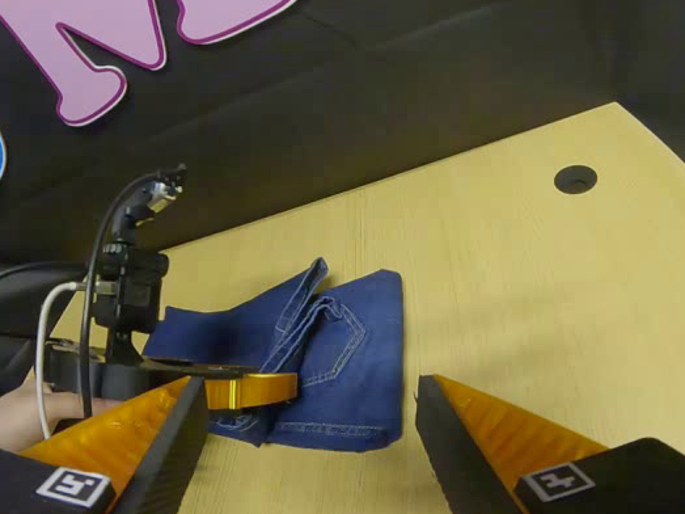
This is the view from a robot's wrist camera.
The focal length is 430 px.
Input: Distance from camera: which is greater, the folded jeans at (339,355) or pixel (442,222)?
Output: Pixel (442,222).
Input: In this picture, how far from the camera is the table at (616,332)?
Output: Roughly 30.6 cm.
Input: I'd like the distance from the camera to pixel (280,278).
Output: Roughly 56.3 cm.
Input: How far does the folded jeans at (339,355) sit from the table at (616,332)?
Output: Roughly 25.6 cm.
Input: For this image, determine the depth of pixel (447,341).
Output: Roughly 38.8 cm.
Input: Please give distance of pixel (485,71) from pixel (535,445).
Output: Roughly 50.3 cm.
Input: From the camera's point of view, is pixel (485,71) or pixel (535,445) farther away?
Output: Pixel (485,71).
